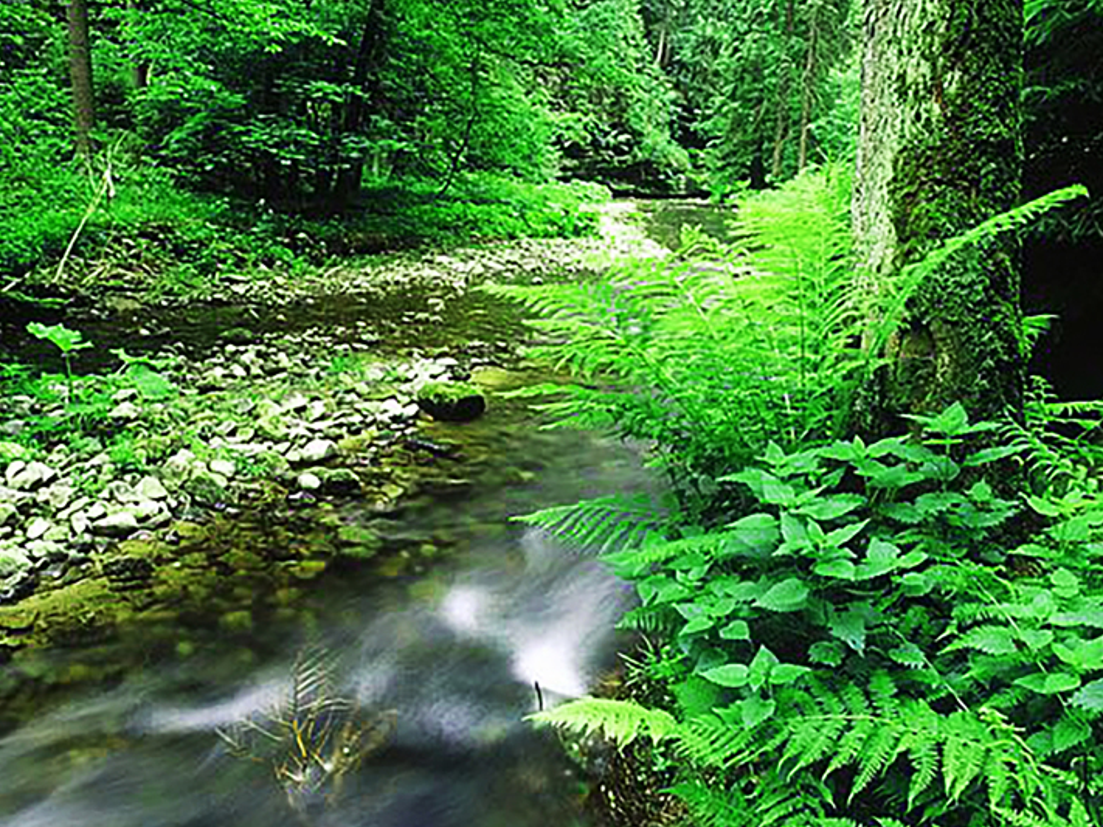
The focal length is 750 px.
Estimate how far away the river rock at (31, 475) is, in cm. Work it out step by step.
Edges: (6, 475), (55, 475)
Actual span ≈ 32.4 cm
Apparent span = 55 - 6 = 49 px
Distance = focal length × actual span / apparent span = 750 × 32.4 / 49 = 495.9 cm
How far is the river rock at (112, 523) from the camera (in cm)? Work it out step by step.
Edges: (91, 531), (136, 518)
Actual span ≈ 29.7 cm
Apparent span = √((136 - 91)² + (531 - 518)²) = 47 px
Distance = focal length × actual span / apparent span = 750 × 29.7 / 47 = 473.9 cm
